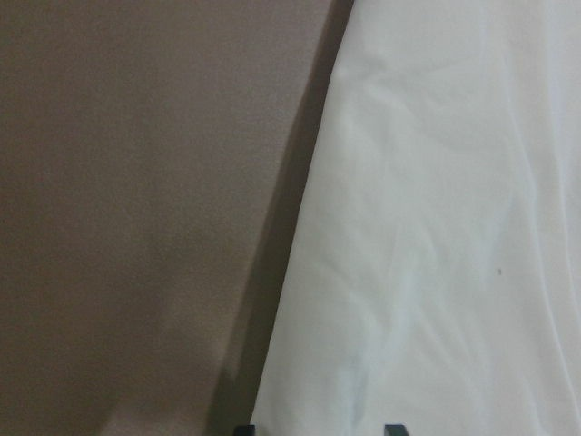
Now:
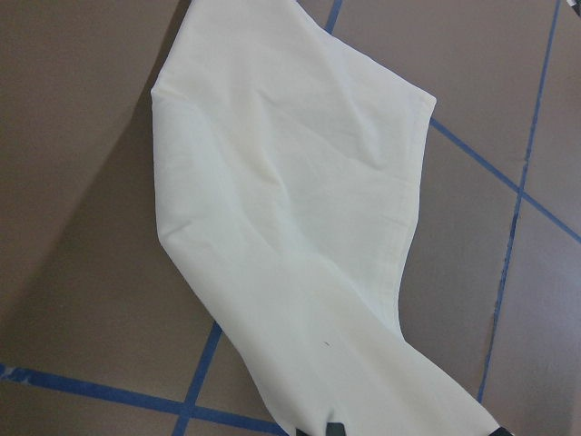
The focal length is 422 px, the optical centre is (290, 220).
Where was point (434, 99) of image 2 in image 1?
out of view
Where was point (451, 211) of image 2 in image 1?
out of view
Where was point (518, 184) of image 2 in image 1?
out of view
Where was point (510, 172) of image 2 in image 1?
out of view
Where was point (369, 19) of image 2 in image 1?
out of view
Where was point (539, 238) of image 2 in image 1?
out of view
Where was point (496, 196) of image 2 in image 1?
out of view
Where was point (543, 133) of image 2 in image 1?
out of view
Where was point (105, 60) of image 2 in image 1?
out of view
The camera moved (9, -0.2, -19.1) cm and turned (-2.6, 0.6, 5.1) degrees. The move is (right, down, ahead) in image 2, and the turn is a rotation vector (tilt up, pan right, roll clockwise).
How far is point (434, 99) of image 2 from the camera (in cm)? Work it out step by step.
Match in image 1: out of view, so can't triangulate
Depth ≈ 53.8 cm
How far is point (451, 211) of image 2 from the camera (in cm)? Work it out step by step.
Match in image 1: out of view, so can't triangulate
Depth ≈ 55.3 cm
